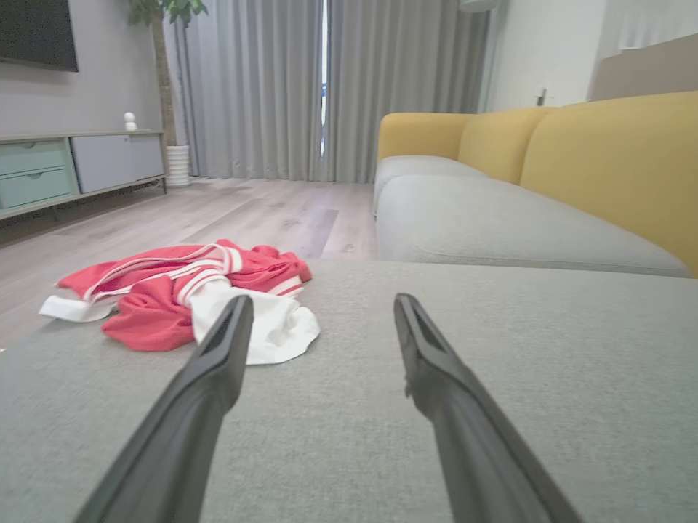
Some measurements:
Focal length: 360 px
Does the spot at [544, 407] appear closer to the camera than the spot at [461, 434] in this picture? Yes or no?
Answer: No
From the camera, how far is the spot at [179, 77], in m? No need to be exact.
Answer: Around 3.6 meters
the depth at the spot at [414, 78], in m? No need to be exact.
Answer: Around 3.5 meters
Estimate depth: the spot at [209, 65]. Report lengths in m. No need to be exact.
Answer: Around 3.5 meters
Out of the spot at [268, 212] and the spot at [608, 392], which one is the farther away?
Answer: The spot at [268, 212]
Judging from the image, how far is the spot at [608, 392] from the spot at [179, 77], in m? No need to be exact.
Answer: Around 4.3 meters
